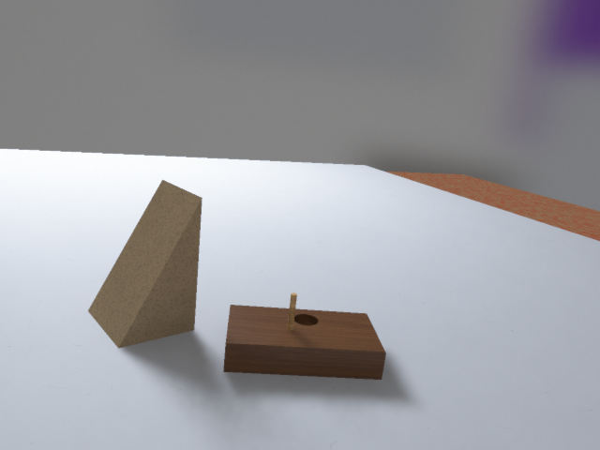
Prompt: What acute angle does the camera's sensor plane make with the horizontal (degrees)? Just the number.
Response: 75

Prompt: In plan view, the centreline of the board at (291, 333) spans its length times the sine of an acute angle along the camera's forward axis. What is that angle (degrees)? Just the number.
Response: 5

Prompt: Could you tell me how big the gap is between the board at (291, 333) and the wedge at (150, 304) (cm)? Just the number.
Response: 2.3

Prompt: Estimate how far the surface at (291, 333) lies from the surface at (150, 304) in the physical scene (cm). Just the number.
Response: 9.2

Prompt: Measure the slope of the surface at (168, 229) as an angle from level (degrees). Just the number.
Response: 61

